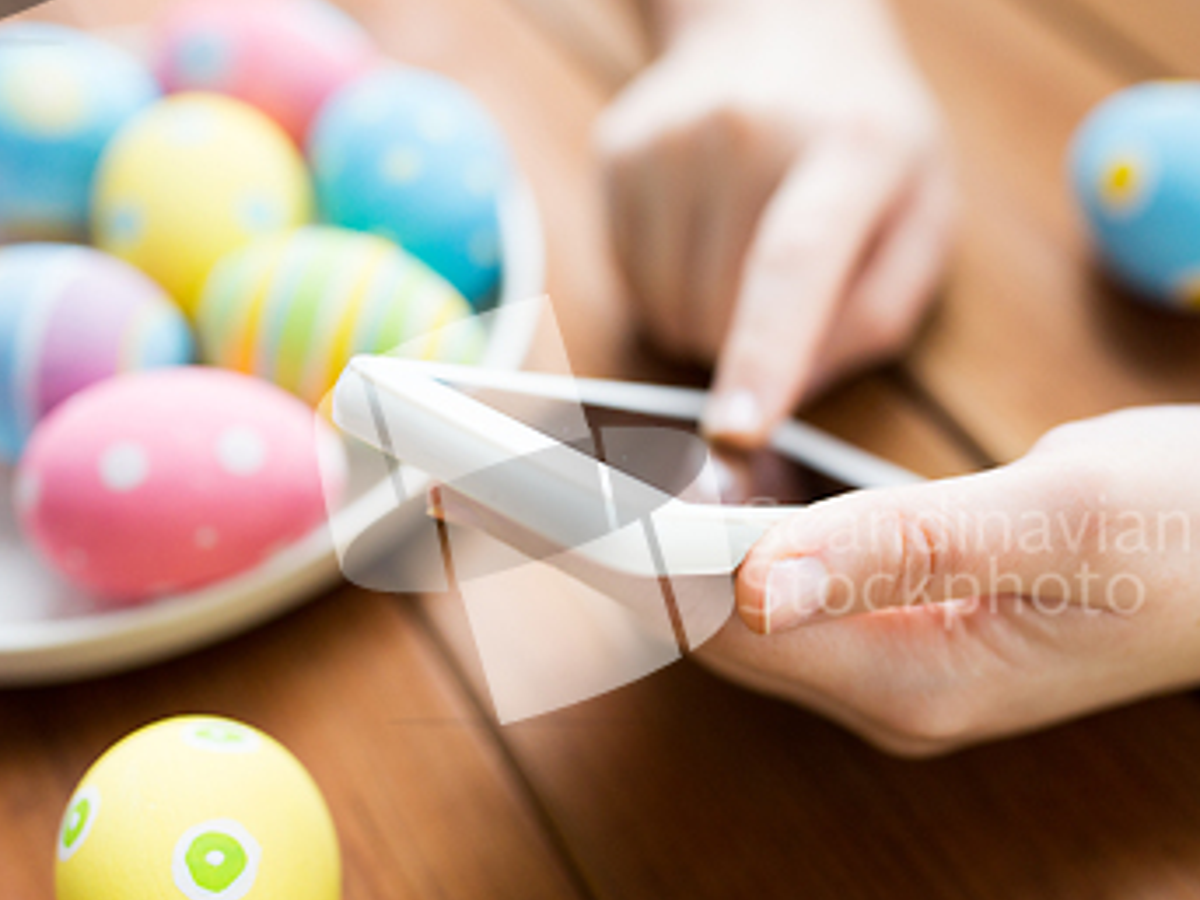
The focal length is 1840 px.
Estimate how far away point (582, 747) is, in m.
0.361
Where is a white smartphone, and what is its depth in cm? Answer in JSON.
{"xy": [593, 464], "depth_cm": 27.9}
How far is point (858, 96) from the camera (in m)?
0.429
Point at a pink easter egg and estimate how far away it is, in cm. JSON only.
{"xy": [173, 481], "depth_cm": 36.0}
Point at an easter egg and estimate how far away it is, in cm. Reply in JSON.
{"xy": [201, 887], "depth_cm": 30.0}
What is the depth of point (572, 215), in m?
0.472
